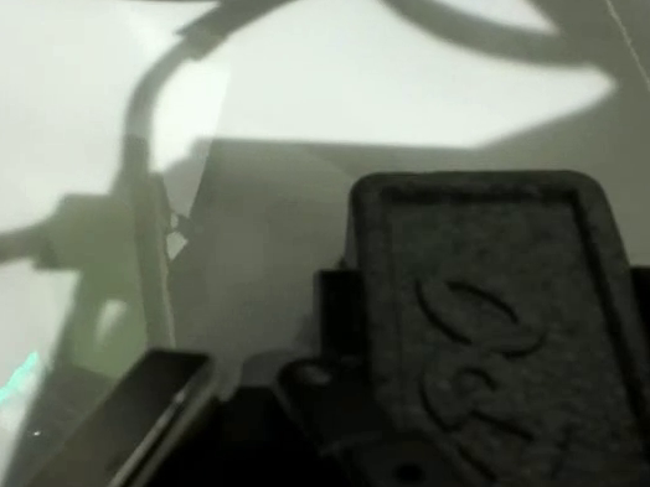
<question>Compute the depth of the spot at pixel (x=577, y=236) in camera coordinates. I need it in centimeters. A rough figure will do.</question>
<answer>The depth is 16 cm.</answer>
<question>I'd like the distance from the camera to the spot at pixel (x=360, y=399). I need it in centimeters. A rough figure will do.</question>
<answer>I'd say 12 cm.</answer>
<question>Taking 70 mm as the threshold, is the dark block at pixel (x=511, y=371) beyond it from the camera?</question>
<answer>Yes</answer>
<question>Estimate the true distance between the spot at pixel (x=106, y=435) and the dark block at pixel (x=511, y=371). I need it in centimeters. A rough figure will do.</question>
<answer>The distance is about 7 cm.</answer>
